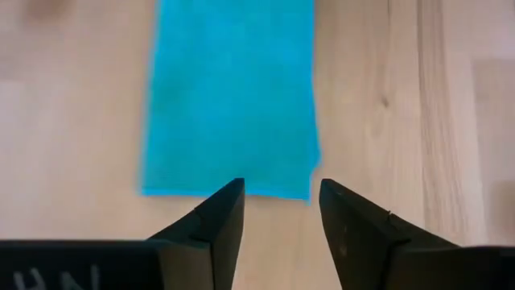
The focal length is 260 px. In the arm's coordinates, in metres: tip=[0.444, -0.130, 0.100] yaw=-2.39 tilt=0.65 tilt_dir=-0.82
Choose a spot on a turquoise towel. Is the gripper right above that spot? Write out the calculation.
Turquoise towel: pixel (231, 127)
Spot straight below the gripper: (273, 209)
Error right in the picture ≈ -0.035 m
Error up in the picture ≈ 0.065 m
Picture right, in the arm's axes = (cos(yaw), sin(yaw)) = (cos(-2.39), sin(-2.39)) = (-0.731, -0.683)
Picture up, in the arm's axes = (-sin(yaw), cos(yaw)) = (0.683, -0.731)
Move = error right × picture right + error up × picture up = -0.035 × (-0.731, -0.683) + 0.065 × (0.683, -0.731) = (0.070, -0.024) m
New position = tip + move = (0.444, -0.130) + (0.070, -0.024) = (0.514, -0.154) m
Distance to move = √(0.070² + (-0.024)²) = 0.074 m
Lined up (within 0.02 m)? 0.074 ≥ 0.02, so no
